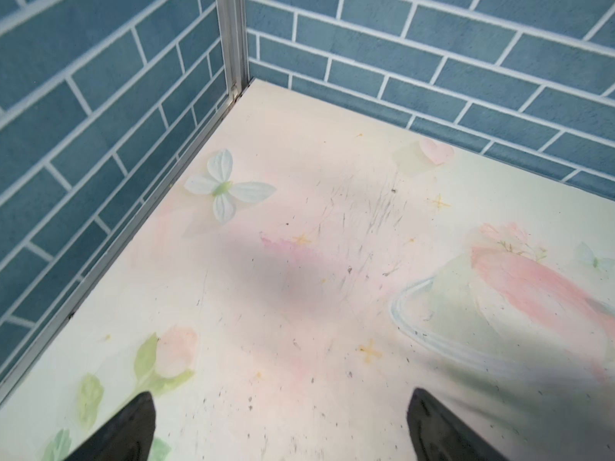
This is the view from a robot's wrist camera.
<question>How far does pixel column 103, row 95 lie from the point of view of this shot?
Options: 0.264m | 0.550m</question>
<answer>0.264m</answer>
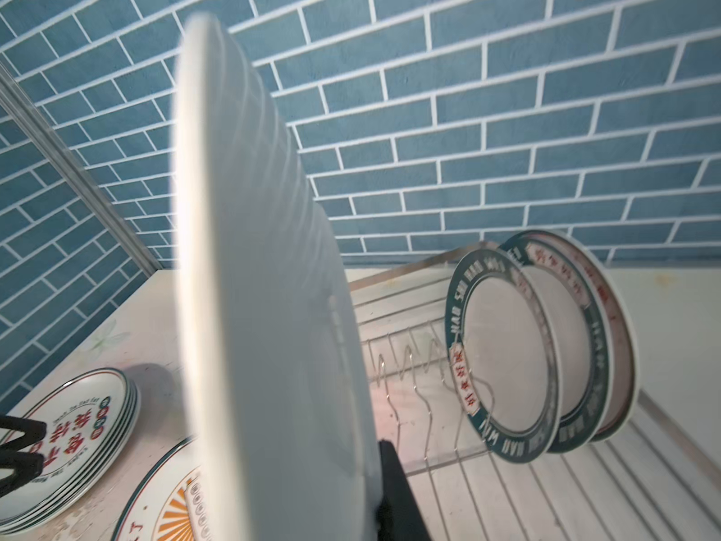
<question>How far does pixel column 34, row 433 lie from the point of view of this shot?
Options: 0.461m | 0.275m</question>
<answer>0.275m</answer>
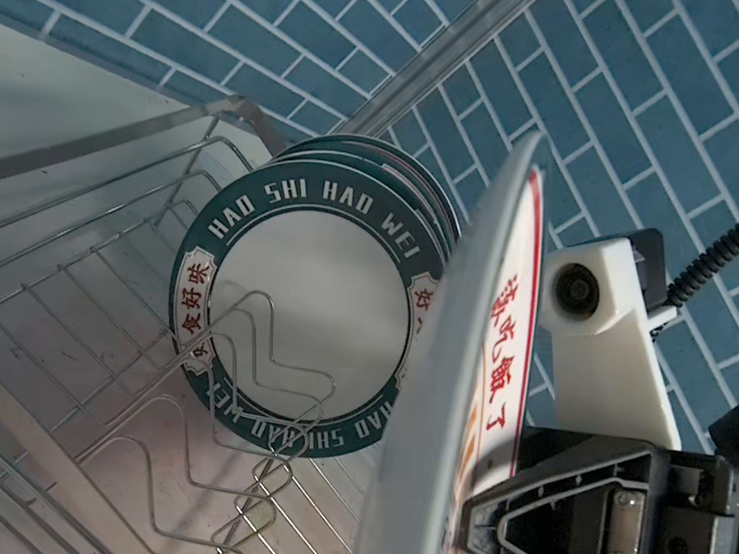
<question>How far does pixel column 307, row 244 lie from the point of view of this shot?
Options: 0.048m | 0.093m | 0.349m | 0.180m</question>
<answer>0.349m</answer>
